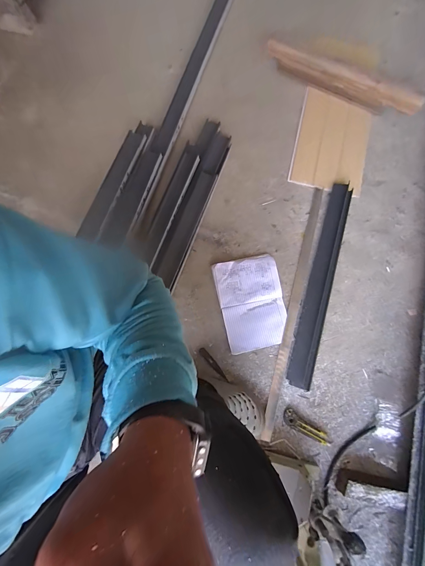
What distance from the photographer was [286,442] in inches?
29.46

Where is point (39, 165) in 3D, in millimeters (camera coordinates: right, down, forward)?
(-637, -434, 959)

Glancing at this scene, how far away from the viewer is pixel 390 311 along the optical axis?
833mm

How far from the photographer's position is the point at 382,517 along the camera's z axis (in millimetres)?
709

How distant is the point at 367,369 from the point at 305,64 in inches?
42.52

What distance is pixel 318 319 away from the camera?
793mm

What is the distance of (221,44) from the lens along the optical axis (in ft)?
3.335

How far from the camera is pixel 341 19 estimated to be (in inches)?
42.54

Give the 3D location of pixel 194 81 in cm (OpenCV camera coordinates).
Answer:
(-6.5, -74.1, 95.2)

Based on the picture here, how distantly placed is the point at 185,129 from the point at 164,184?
9.27 inches

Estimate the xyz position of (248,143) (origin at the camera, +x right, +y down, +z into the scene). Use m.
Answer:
(0.134, -0.516, 0.960)

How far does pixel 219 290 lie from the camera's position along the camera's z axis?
2.697 feet

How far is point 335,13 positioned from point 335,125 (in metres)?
0.541

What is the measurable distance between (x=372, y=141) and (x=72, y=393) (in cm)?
116.3

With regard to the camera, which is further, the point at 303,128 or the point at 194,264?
the point at 303,128

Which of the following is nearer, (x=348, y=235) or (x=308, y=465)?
(x=308, y=465)

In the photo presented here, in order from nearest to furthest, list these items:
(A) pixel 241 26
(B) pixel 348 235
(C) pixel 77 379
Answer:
(C) pixel 77 379 → (B) pixel 348 235 → (A) pixel 241 26

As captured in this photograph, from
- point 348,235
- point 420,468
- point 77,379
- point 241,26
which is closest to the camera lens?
point 77,379

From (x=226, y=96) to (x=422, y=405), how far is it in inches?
46.64

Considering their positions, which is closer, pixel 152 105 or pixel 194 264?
pixel 194 264

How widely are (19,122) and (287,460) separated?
1420 millimetres

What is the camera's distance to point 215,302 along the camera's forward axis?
0.819m

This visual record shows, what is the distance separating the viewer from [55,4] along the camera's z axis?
40.83 inches
